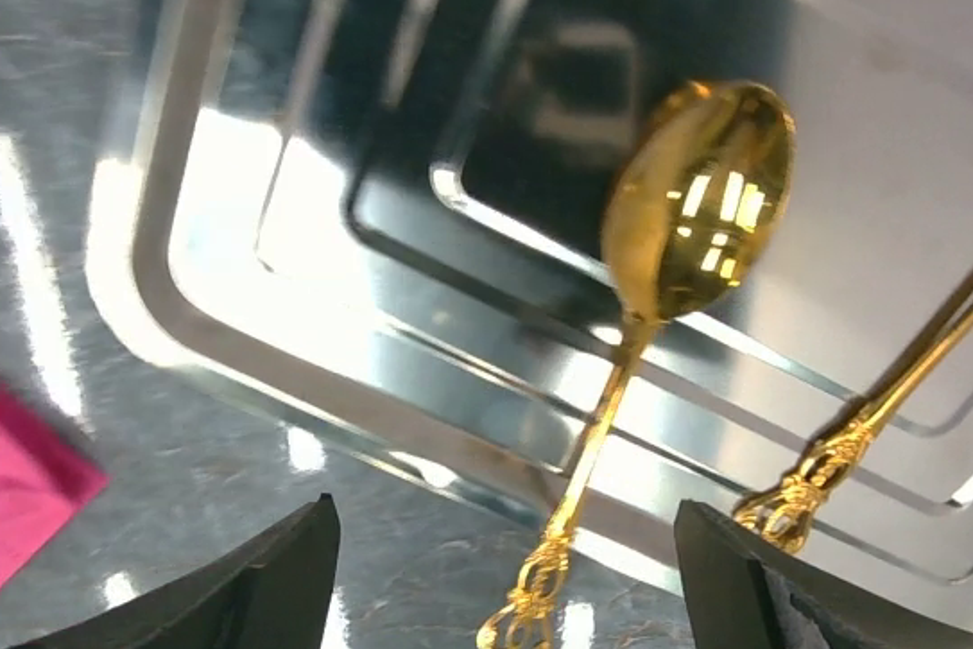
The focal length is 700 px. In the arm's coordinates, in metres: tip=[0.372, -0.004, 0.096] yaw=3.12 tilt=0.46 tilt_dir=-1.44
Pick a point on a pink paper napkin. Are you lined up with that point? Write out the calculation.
Pink paper napkin: at (18, 483)
Spot straight below the gripper: (526, 379)
Gap right in the picture ≈ -0.184 m
Gap up in the picture ≈ -0.042 m
Picture right, in the arm's axes = (cos(yaw), sin(yaw)) = (cos(3.12), sin(3.12)) = (-1.000, 0.022)
Picture up, in the arm's axes = (-sin(yaw), cos(yaw)) = (-0.022, -1.000)
Move = gap right × picture right + gap up × picture up = -0.184 × (-1.000, 0.022) + (-0.042) × (-0.022, -1.000) = (0.185, 0.038) m
Target = tip + move = (0.372, -0.004) + (0.185, 0.038) = (0.557, 0.034) m
Distance to move = √(0.185² + 0.038²) = 0.189 m
Lined up (within 0.02 m)? 0.189 ≥ 0.02, so no
